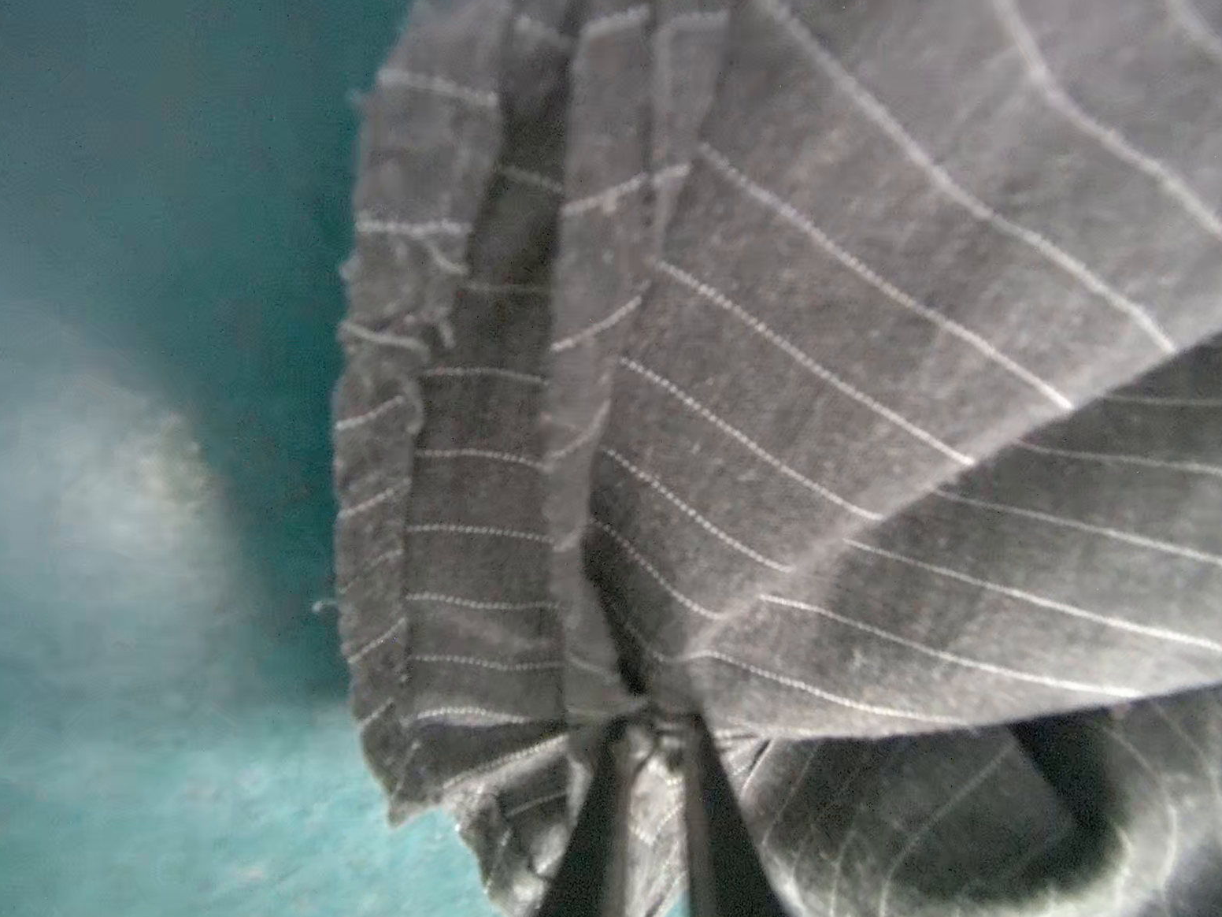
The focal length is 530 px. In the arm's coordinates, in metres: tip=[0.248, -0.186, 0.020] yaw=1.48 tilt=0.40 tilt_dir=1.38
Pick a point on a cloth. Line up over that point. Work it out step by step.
Cloth: at (878, 400)
Where the gripper would land: (654, 764)
Gap right in the picture ≈ 0.023 m
Gap up in the picture ≈ 0.066 m
Picture right, in the arm's axes = (cos(yaw), sin(yaw)) = (cos(1.48), sin(1.48)) = (0.091, 0.996)
Picture up, in the arm's axes = (-sin(yaw), cos(yaw)) = (-0.996, 0.091)
Move = gap right * picture right + gap up * picture up = 0.023 * (0.091, 0.996) + 0.066 * (-0.996, 0.091) = (-0.064, 0.029) m
New position = tip + move = (0.248, -0.186) + (-0.064, 0.029) = (0.184, -0.157) m
Length of the move = sqrt((-0.064)^2 + 0.029^2) = 0.070 m
Lined up before moving (within 0.02 m)? 0.070 >= 0.02, so no
